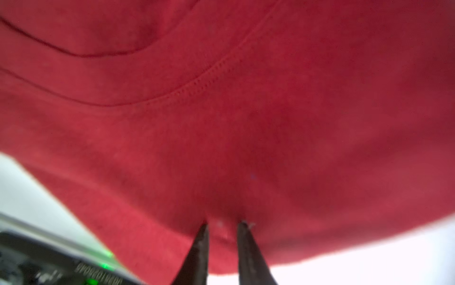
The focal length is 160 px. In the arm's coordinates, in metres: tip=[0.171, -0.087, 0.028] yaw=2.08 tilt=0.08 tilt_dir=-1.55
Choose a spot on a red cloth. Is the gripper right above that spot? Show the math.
Red cloth: at (221, 124)
Where the gripper would land: (225, 222)
Error right in the image ≈ -0.003 m
Error up in the image ≈ 0.059 m
Image right, in the arm's axes = (cos(yaw), sin(yaw)) = (cos(2.08), sin(2.08)) = (-0.487, 0.873)
Image up, in the arm's axes = (-sin(yaw), cos(yaw)) = (-0.873, -0.487)
Move = error right * image right + error up * image up = -0.003 * (-0.487, 0.873) + 0.059 * (-0.873, -0.487) = (-0.050, -0.031) m
Target = tip + move = (0.171, -0.087) + (-0.050, -0.031) = (0.121, -0.118) m
Length of the move = sqrt((-0.050)^2 + (-0.031)^2) = 0.059 m
Lined up (within 0.02 m)? 0.059 >= 0.02, so no
